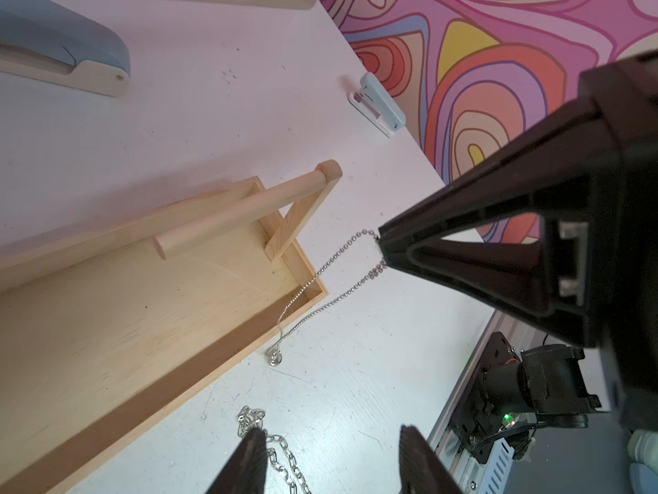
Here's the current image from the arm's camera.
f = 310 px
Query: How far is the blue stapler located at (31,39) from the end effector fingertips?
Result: 0.400 meters
